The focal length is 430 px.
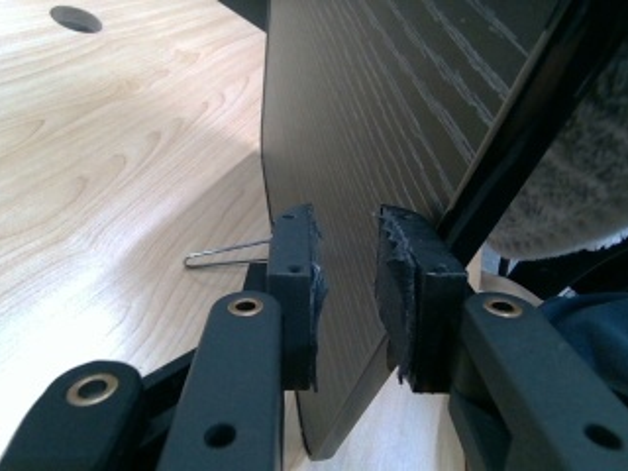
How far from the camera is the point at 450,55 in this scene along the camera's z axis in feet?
0.285

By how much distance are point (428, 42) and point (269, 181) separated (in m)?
0.286

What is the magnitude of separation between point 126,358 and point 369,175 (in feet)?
0.608

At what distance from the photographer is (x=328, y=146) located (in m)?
0.204

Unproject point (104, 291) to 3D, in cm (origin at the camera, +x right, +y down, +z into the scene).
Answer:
(-13.3, 3.5, 26.7)

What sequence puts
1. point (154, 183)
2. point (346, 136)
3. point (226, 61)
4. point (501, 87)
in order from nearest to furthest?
point (501, 87)
point (346, 136)
point (154, 183)
point (226, 61)

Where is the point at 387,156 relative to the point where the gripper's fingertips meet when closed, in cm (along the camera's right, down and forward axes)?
(1.5, -2.6, 1.8)

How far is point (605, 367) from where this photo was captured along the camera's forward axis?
0.998 feet

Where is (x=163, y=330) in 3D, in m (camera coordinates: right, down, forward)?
(-0.095, 0.060, 0.268)

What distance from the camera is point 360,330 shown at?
0.518 feet

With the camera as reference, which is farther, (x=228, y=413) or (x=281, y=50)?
(x=281, y=50)

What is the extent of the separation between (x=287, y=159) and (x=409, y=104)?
0.202m

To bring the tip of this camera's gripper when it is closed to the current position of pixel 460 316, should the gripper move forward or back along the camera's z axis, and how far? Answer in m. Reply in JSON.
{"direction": "back", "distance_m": 0.036}

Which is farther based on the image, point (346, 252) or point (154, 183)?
point (154, 183)

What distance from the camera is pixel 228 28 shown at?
23.02 inches

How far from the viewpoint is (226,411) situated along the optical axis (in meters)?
0.053

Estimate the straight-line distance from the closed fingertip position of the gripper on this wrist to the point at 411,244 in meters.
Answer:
0.029

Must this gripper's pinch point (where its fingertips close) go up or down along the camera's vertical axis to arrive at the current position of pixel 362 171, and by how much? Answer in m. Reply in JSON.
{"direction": "up", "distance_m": 0.026}

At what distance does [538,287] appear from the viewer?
1.947 feet

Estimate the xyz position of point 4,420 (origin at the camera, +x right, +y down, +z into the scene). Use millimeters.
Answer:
(-150, 90, 202)

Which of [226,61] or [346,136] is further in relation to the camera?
[226,61]

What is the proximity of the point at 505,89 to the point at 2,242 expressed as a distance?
0.292 m

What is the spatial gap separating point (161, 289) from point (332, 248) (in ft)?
0.471

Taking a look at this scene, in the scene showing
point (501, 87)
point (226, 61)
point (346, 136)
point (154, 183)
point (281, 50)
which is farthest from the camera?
point (226, 61)

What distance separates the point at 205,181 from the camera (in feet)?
1.217

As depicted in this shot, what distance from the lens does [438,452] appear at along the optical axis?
30.2 centimetres

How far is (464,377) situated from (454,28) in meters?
0.067
